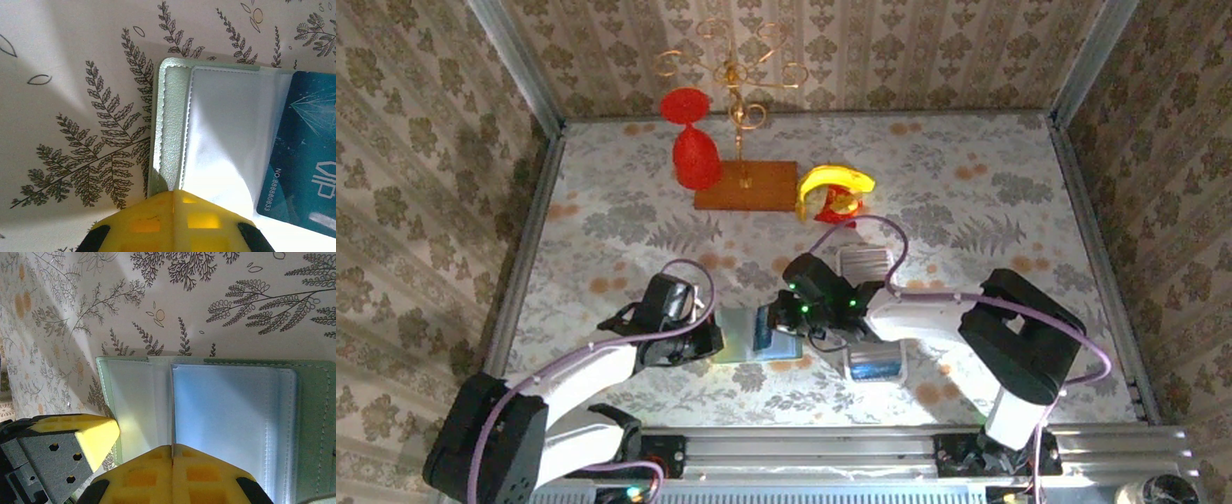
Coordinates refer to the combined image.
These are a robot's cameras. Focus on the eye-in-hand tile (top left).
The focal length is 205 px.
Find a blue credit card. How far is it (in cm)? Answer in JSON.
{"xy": [310, 152], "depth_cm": 11.2}
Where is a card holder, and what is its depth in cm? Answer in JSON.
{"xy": [173, 115], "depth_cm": 8.8}
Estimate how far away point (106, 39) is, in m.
0.073
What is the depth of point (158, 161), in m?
0.088
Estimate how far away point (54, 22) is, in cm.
6.5
